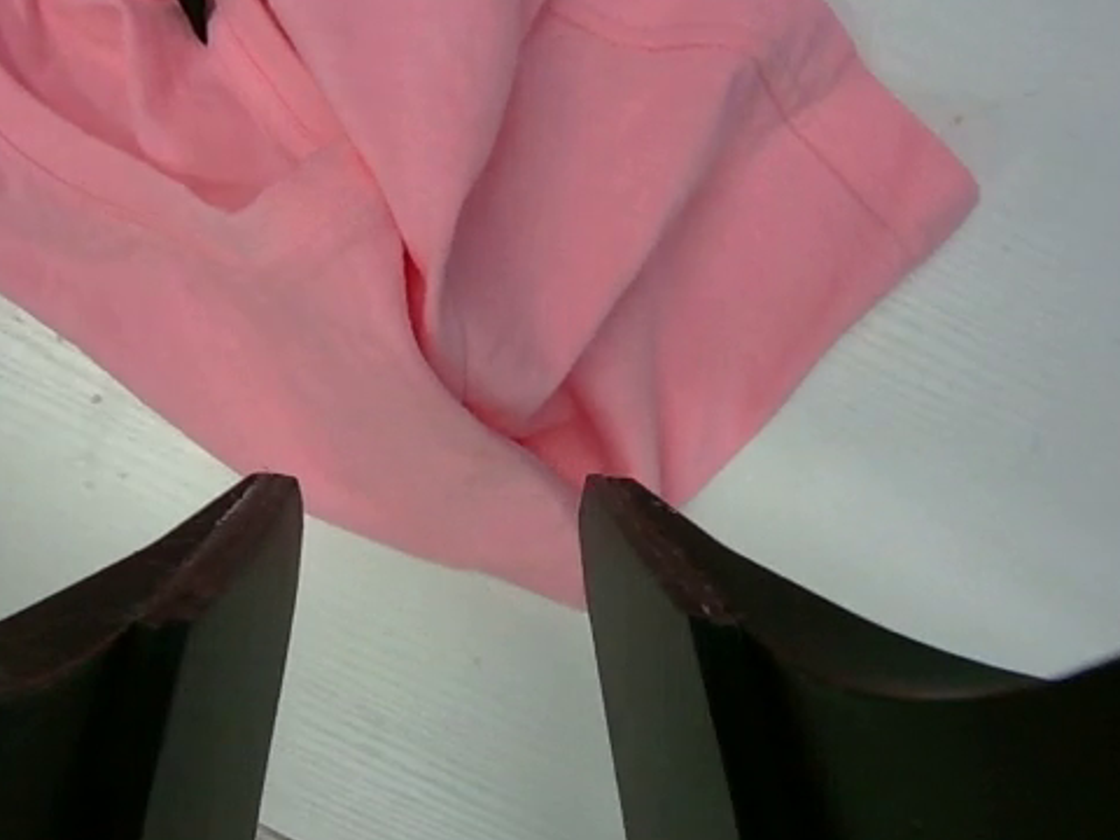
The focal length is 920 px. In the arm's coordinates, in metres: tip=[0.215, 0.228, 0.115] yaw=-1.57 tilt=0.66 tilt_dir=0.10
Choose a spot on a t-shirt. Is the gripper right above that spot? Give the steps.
T-shirt: pixel (437, 299)
Where the gripper would land: (462, 409)
Gap right in the picture ≈ -0.005 m
Gap up in the picture ≈ 0.026 m
Picture right, in the arm's axes = (cos(yaw), sin(yaw)) = (cos(-1.57), sin(-1.57)) = (0.001, -1.000)
Picture up, in the arm's axes = (-sin(yaw), cos(yaw)) = (1.000, 0.001)
Move = gap right × picture right + gap up × picture up = -0.005 × (0.001, -1.000) + 0.026 × (1.000, 0.001) = (0.026, 0.005) m
Target = tip + move = (0.215, 0.228) + (0.026, 0.005) = (0.241, 0.233) m
Distance to move = √(0.026² + 0.005²) = 0.026 m
Lined up (within 0.02 m)? 0.026 ≥ 0.02, so no
